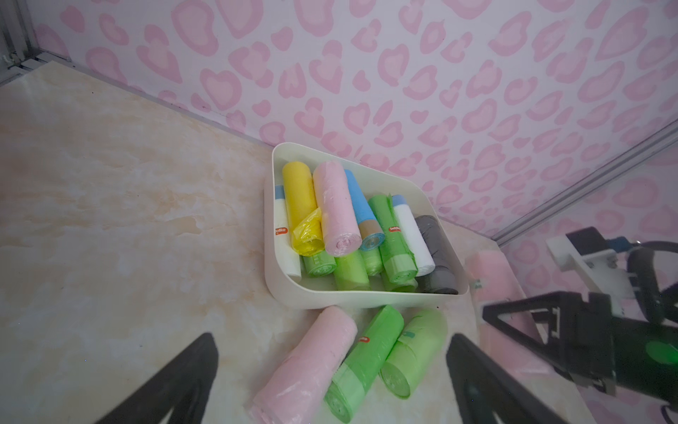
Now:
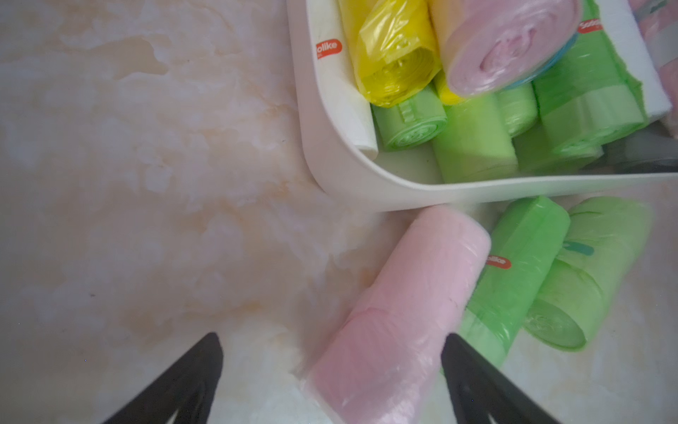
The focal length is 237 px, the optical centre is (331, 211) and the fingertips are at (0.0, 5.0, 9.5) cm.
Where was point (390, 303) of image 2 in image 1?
[301, 353]
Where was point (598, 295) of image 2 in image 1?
[415, 360]
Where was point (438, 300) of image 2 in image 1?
[324, 351]
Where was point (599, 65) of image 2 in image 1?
[397, 245]
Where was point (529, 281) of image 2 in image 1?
[379, 350]
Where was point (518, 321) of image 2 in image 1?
[373, 372]
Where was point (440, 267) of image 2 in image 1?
[327, 336]
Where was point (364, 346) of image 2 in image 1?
[285, 372]
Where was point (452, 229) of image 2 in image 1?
[336, 317]
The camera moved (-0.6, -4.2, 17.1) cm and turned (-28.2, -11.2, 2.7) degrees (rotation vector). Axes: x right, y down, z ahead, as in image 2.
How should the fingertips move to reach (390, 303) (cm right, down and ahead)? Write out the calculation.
Same point in image 1: (301, 353)
Lens distortion: small, but non-square pixels can throw off triangulation
Depth ≈ 13.0 cm
Right of the camera ≈ 3.2 cm
Down from the camera ≈ 4.7 cm
Offset = (right, down, depth) - fingertips = (3.2, 4.7, 13.0) - (0.0, 5.0, 9.5) = (3.2, -0.3, 3.5) cm
Would closing now pinch that exact spot? no
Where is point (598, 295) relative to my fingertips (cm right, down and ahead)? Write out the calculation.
Same point in image 1: (415, 360)
Lens distortion: small
Without the rotation = (415, 360) rotated by (28.2, 11.2, -2.7) degrees = (458, 229)
Disparity in x = 458 - 598 = -140 px
Pixels from centre = 458 - 331 = 127 px
Depth = (focal length * move right - pixels from centre * move ahead) / disparity = (237 * (-0.6) - 127 * 17.1) / (-140) = (-142.2 - 2171.7) / (-140) = -2313.9 / (-140) = 16.5 cm
Right of the camera ≈ 18.6 cm
Down from the camera ≈ 5.5 cm
Offset = (right, down, depth) - fingertips = (18.6, 5.5, 16.5) - (0.0, 5.0, 9.5) = (18.6, 0.5, 7.0) cm
Would closing now pinch that exact spot? no
